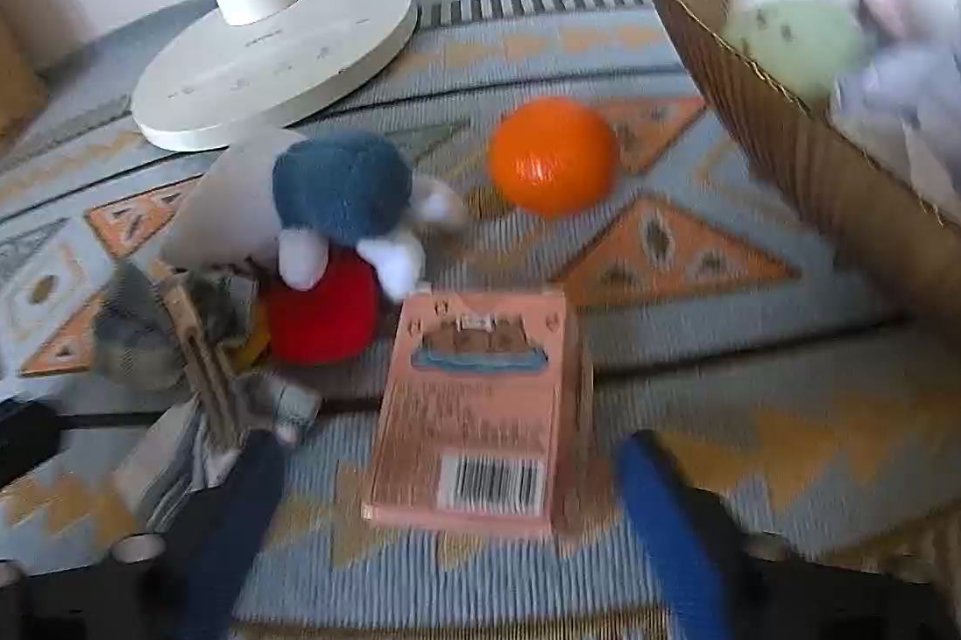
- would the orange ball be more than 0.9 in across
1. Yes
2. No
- 1
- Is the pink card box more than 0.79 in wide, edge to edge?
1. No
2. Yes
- 2
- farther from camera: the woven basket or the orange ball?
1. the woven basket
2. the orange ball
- 2
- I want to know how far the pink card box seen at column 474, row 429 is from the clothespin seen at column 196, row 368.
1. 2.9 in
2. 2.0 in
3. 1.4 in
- 1
